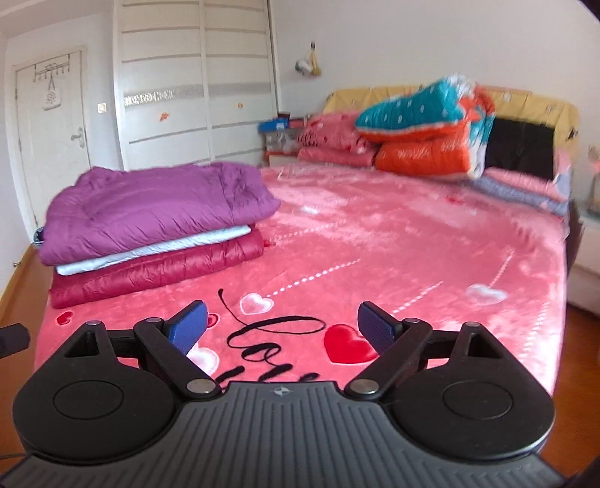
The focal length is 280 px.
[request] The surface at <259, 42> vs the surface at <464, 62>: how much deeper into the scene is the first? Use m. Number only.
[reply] 1.08
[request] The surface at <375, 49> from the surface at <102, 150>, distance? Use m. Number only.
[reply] 2.57
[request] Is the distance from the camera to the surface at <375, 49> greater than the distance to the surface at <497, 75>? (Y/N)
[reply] Y
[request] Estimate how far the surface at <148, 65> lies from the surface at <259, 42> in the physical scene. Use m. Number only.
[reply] 1.18
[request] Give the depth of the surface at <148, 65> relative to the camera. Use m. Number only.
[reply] 1.83
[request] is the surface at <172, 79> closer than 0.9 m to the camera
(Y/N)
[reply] N
